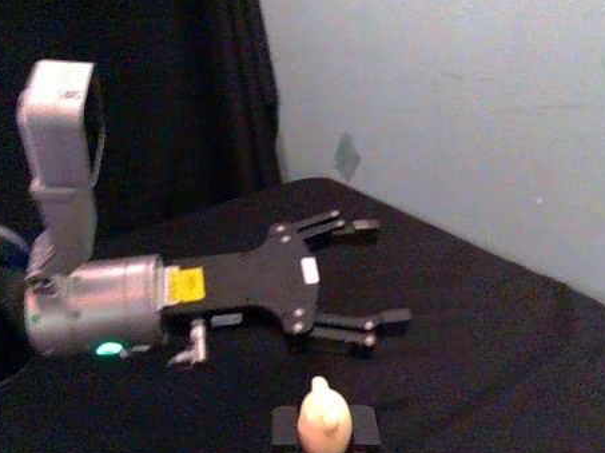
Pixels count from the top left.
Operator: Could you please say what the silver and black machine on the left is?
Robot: A robot arm with a gripper
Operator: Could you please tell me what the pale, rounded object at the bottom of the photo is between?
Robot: It is between two dark pads.
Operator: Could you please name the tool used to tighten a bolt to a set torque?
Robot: A torque wrench
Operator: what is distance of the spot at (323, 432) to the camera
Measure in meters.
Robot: 0.139 m
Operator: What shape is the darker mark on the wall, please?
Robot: Roughly a diamond
